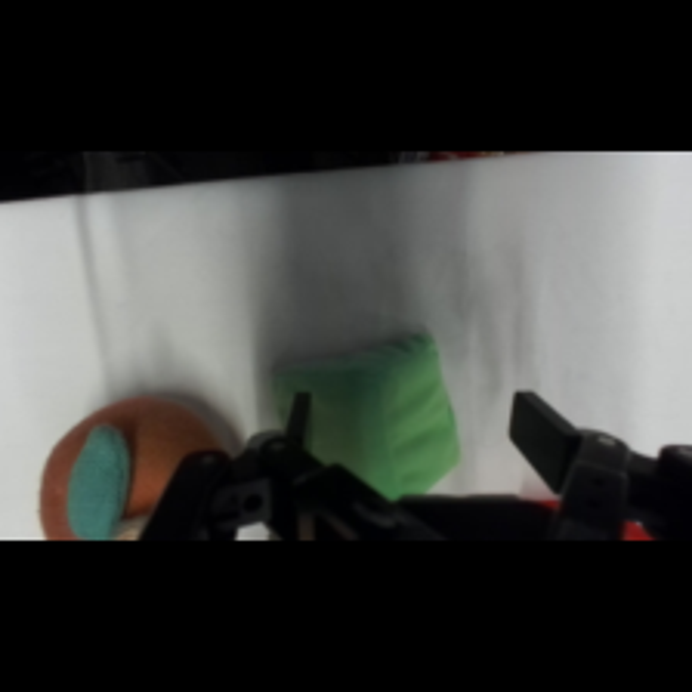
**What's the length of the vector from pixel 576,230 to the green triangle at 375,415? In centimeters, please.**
16.2

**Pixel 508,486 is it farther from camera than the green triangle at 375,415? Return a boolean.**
True

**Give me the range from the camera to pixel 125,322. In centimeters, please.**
21.0

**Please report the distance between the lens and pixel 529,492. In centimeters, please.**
23.9

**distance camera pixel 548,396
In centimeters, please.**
23.1

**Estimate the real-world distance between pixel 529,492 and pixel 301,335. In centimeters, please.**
17.7

